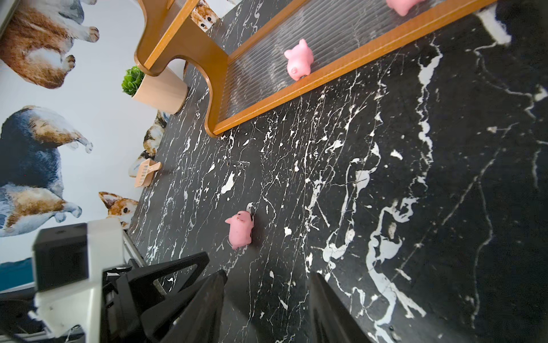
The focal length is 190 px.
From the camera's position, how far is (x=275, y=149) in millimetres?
286

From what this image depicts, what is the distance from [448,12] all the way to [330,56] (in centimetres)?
11.6

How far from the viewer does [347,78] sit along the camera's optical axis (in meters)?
0.24

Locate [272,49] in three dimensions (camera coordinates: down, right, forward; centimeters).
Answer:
(-21.5, 1.3, 35.4)

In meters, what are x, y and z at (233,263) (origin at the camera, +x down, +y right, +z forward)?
(0.120, -0.047, 0.277)

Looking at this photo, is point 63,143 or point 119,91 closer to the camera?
point 63,143

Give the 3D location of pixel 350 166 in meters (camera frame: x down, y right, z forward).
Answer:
(-0.007, 0.090, 0.204)

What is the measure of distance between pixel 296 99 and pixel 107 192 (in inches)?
27.28

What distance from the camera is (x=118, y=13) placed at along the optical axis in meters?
0.61

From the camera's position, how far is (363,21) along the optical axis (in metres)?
0.24

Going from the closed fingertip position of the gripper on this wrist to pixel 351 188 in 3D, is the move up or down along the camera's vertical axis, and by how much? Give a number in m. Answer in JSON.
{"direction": "up", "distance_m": 0.037}

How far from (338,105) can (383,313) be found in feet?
0.66

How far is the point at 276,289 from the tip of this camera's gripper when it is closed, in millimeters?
146

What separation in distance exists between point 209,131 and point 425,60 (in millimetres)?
325

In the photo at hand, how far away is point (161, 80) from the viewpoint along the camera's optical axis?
547mm

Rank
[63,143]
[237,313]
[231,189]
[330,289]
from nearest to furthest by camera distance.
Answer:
[330,289] < [237,313] < [231,189] < [63,143]

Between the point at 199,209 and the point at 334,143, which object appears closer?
the point at 334,143

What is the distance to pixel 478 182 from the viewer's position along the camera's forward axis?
0.14m

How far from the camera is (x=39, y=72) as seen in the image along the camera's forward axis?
51.3cm

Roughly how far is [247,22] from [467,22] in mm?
440

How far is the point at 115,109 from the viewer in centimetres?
63.2

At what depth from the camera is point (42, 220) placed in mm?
543

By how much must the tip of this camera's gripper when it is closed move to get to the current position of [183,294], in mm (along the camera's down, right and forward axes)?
(53, -77, 81)

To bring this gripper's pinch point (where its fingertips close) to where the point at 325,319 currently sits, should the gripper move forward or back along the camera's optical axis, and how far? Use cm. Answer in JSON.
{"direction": "back", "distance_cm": 2.7}

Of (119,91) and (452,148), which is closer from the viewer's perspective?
(452,148)

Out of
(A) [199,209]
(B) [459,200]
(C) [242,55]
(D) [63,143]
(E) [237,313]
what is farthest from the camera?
(D) [63,143]

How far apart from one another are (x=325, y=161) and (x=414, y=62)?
4.85 inches
